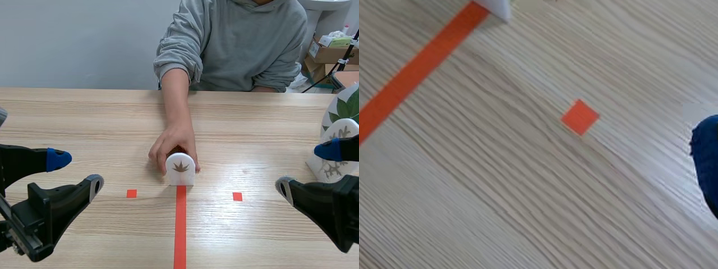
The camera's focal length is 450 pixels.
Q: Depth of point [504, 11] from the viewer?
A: 32.5 centimetres
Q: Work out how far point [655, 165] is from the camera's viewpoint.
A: 29.3 centimetres
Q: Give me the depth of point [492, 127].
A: 31.2 centimetres
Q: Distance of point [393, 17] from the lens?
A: 34.5 centimetres
